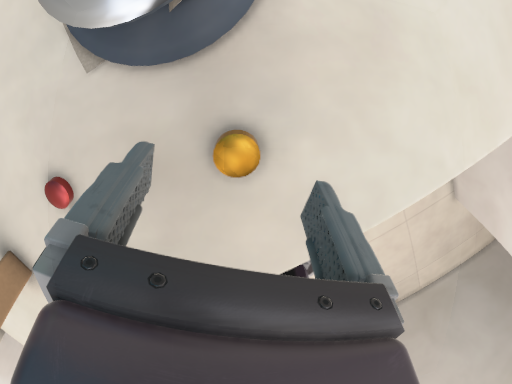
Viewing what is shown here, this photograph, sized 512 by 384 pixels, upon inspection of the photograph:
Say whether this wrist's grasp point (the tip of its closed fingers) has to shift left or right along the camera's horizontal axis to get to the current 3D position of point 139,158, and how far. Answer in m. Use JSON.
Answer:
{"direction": "left", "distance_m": 0.043}

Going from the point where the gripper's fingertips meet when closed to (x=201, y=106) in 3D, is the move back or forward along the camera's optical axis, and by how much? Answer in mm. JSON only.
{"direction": "forward", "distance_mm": 34}

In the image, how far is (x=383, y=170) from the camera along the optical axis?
0.731 ft

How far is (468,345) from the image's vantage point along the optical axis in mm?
1037

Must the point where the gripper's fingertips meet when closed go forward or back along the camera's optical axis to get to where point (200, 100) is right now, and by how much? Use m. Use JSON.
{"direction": "forward", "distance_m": 0.032}

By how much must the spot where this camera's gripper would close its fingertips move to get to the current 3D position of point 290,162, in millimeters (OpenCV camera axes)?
(42, -18, 62)

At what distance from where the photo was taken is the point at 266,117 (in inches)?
7.66

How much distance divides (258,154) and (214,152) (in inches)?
1.29

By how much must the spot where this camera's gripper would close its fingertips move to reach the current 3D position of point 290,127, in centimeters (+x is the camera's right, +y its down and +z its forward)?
(4.0, -4.4, 4.7)

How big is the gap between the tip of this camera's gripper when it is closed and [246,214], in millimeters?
90

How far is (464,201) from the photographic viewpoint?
1045 millimetres

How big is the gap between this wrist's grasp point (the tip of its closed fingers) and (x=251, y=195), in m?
0.077

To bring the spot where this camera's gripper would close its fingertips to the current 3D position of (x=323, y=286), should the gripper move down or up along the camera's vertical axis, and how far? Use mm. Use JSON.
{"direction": "down", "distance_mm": 32}

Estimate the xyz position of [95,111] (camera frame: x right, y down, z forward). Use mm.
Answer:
(-130, -65, 181)

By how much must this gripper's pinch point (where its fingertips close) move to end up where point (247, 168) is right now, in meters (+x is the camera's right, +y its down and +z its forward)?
(0.007, -0.012, 0.047)

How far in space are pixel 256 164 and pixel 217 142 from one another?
0.111 ft

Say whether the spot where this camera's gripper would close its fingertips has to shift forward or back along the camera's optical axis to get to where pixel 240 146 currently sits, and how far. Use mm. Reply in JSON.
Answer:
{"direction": "forward", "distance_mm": 38}

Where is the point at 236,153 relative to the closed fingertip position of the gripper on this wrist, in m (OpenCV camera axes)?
(-0.001, -0.023, 0.040)

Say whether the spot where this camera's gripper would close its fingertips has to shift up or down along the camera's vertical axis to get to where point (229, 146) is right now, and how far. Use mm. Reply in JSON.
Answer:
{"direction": "up", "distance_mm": 27}

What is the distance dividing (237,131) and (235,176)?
3.5 centimetres
